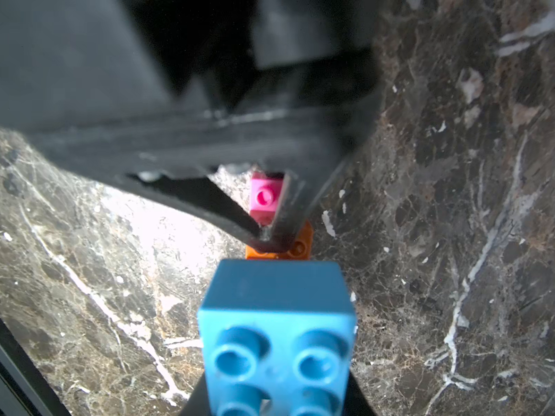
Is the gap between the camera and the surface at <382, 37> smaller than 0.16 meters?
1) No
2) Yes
2
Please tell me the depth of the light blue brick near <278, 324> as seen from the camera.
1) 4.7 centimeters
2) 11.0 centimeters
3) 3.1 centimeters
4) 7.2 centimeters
1
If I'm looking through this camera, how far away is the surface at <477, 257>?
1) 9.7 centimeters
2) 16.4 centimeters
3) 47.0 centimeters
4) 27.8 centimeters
2
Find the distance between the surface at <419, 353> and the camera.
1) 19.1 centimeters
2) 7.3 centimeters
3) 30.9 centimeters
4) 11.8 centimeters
1
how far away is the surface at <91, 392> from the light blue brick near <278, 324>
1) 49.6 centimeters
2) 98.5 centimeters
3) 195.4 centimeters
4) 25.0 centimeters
4
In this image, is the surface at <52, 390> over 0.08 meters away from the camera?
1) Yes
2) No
1
